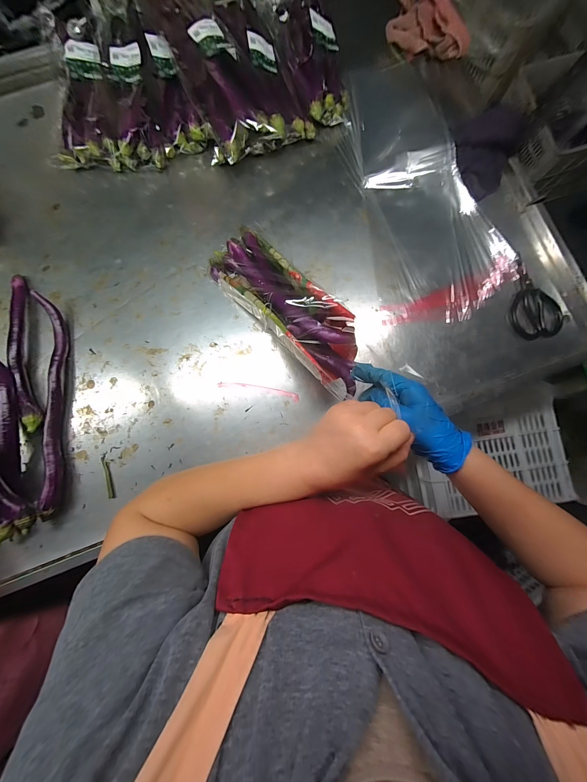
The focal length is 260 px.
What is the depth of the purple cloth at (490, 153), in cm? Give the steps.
Edge pixels: (519, 110), (472, 197)
True span ≈ 20.6 cm
Span in the image = √((519 − 472)² + (197 − 110)²) = 99 px
Distance from the camera = focal length × true span ÷ span in the image = 260 × 20.6 ÷ 99 = 54.1 cm
